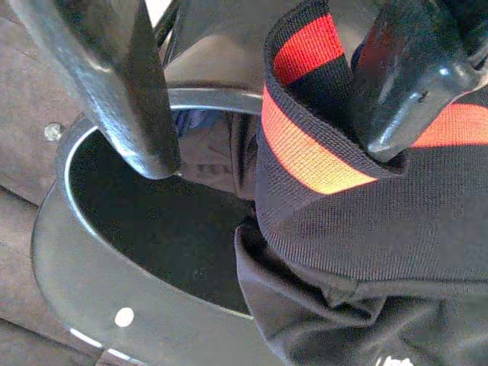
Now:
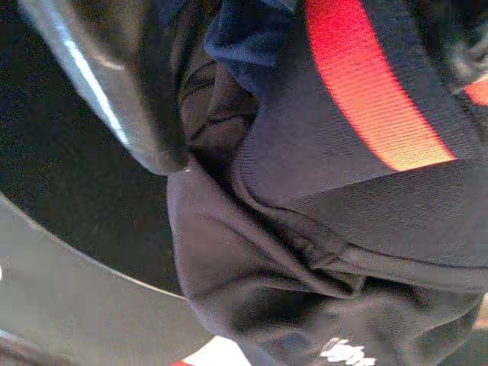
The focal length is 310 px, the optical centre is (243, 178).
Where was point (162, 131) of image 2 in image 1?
on the gripper
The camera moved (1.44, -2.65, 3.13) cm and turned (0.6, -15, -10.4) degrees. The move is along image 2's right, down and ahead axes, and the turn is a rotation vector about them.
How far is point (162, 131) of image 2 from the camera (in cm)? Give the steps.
Match in image 1: it moves with the camera, so can't triangulate
Depth by eye ≈ 7.1 cm
